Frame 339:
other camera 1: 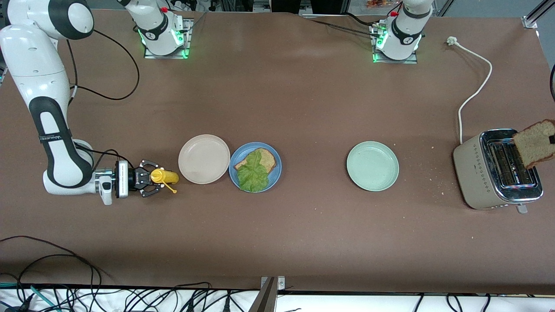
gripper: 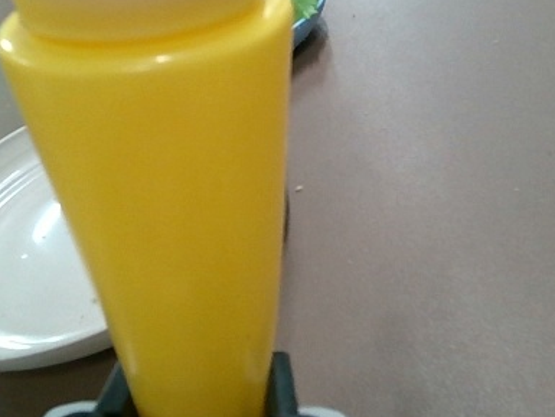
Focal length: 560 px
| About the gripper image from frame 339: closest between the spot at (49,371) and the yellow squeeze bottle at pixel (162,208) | The yellow squeeze bottle at pixel (162,208). |
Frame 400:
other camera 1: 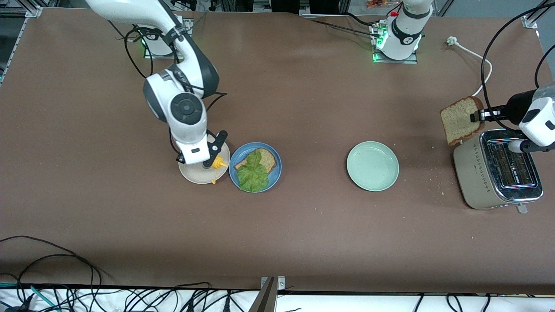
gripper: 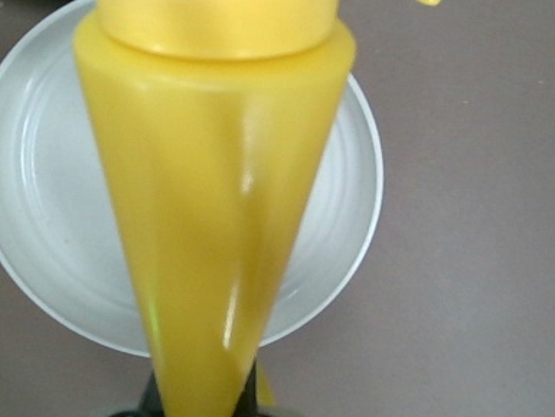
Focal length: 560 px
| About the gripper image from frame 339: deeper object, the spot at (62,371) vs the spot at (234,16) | The spot at (62,371). |
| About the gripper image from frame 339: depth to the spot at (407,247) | 220 millimetres. |
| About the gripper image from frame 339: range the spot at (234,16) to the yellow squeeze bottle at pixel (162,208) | 28 millimetres. |
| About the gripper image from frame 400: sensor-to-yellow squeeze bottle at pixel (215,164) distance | 90 millimetres. |
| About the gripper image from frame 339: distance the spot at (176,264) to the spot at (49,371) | 158 millimetres. |
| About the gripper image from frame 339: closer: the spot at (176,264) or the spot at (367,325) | The spot at (176,264). |
